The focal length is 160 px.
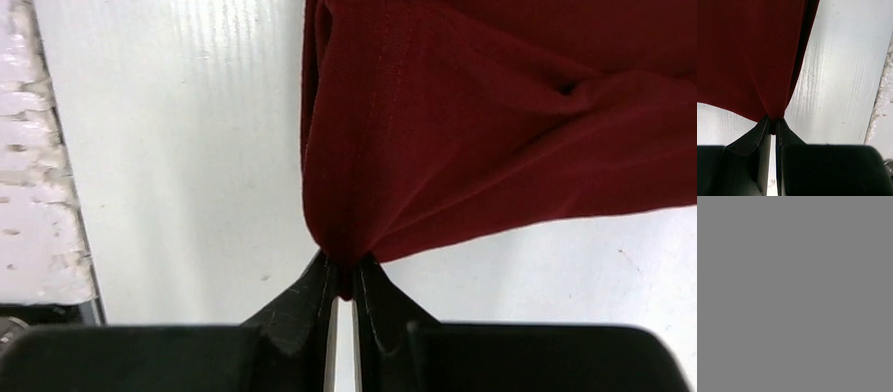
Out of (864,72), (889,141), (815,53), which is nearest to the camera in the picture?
(815,53)

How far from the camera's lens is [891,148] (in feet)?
0.90

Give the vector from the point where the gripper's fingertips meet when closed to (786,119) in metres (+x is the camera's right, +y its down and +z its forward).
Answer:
(0.007, 0.012, 0.079)

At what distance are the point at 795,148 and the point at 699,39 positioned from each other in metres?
0.16

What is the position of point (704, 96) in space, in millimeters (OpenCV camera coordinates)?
(-108, -2, 180)

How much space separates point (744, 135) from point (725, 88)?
0.10 m

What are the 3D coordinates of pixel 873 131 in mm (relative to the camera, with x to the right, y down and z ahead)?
(123, 53, 260)

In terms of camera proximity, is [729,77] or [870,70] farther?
[870,70]

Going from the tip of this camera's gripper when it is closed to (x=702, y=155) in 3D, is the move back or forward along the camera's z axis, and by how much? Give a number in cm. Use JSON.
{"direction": "back", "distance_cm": 11.4}

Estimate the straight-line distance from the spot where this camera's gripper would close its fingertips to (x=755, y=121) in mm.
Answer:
70

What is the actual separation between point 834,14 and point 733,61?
13.9 centimetres

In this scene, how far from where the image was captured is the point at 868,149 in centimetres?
3.5

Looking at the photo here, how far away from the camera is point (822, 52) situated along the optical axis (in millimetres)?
215

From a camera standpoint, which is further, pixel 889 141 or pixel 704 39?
pixel 889 141

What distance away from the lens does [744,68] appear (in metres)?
0.16

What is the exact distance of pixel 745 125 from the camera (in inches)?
8.58

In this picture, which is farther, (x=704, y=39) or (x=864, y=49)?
(x=864, y=49)

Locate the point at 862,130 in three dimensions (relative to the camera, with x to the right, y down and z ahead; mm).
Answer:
(104, 51, 256)

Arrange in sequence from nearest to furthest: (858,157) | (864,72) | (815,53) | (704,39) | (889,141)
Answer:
1. (858,157)
2. (704,39)
3. (815,53)
4. (864,72)
5. (889,141)

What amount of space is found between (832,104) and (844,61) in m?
0.06

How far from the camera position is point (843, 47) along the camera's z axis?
0.22 meters

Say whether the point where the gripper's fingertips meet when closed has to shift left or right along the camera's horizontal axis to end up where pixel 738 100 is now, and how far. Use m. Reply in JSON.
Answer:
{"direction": "left", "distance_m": 0.045}

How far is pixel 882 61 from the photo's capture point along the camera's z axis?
0.23 m

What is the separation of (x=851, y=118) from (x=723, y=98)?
18.3cm

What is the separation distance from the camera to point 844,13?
208 millimetres

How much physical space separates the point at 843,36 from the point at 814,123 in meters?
0.12

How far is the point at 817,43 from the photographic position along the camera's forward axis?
211 millimetres
